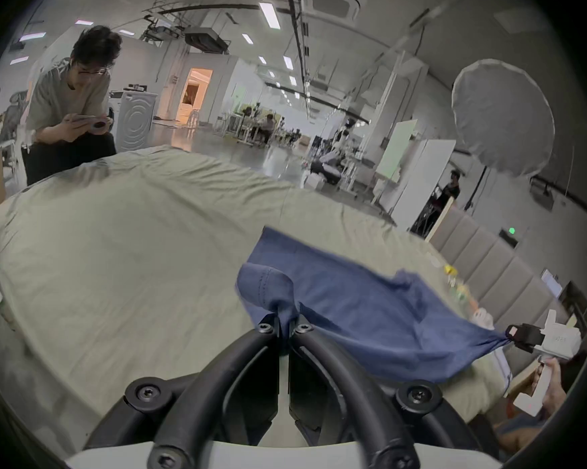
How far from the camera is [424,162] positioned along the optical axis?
2752mm

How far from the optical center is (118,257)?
0.253 metres

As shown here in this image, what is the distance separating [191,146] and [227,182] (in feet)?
10.937

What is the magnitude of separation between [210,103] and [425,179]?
23.043ft

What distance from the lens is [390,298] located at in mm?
464

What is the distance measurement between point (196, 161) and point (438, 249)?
1.578 m

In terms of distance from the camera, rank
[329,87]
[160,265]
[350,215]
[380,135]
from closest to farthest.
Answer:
1. [160,265]
2. [350,215]
3. [380,135]
4. [329,87]

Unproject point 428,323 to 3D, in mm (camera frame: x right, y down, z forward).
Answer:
(374, 244, 405)

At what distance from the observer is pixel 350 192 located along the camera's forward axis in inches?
160.79

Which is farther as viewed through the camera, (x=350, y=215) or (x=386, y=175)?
(x=386, y=175)

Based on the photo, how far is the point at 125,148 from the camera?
158.8 cm

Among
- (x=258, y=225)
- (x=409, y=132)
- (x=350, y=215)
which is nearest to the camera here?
(x=258, y=225)

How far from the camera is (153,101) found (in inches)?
63.31

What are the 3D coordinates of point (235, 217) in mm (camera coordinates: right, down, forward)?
(-165, -48, 527)

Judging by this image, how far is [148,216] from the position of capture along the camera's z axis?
0.379 meters

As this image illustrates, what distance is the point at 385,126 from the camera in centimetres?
502.0

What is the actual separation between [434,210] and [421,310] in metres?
4.095

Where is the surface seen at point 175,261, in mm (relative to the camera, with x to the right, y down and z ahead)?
(-223, 52, 314)

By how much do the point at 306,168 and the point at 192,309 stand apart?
474.3 cm

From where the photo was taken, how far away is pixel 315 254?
1.668ft

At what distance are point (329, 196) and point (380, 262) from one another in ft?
8.760

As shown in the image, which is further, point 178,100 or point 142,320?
point 178,100

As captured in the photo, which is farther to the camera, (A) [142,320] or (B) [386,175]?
(B) [386,175]
